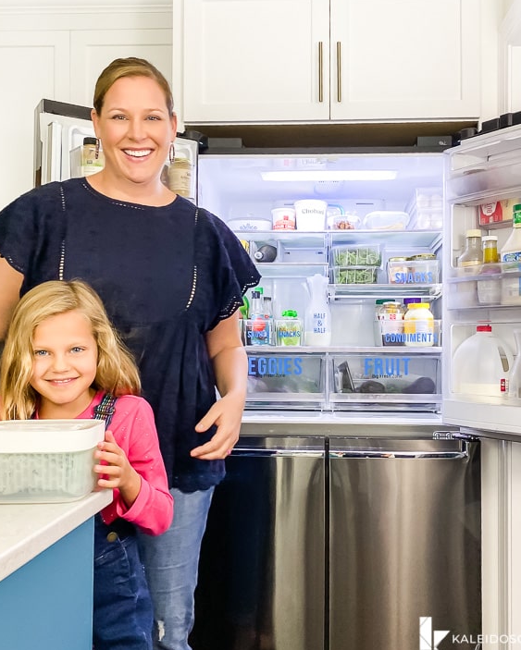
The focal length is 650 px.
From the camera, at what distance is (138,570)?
116cm

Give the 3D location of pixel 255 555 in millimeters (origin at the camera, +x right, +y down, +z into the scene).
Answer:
(-14, 677, 1926)

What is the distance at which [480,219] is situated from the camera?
1950 mm

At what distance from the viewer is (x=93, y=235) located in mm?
1329

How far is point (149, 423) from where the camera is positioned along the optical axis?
1165mm

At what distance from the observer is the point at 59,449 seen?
2.65 feet

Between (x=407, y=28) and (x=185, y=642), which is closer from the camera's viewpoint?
(x=185, y=642)

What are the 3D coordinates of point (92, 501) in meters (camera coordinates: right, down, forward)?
(-0.21, 0.22, 0.82)

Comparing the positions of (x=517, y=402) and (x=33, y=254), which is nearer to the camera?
(x=33, y=254)

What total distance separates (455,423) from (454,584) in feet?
1.57

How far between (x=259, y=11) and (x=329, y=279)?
0.89m

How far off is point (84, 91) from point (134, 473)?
1763 mm

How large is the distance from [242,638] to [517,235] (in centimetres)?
139

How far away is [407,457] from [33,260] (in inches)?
47.1

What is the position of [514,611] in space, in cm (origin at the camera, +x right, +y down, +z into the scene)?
(73, 82, 188)

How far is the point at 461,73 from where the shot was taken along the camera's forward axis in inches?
78.4

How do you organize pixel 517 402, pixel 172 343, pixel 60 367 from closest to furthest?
pixel 60 367, pixel 172 343, pixel 517 402

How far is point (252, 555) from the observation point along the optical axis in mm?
1927

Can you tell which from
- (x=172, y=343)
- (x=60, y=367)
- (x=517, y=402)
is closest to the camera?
(x=60, y=367)

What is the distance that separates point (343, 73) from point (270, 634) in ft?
5.61

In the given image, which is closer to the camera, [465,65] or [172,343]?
[172,343]

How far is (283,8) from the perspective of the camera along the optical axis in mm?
2024

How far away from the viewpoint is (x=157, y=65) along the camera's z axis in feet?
7.80
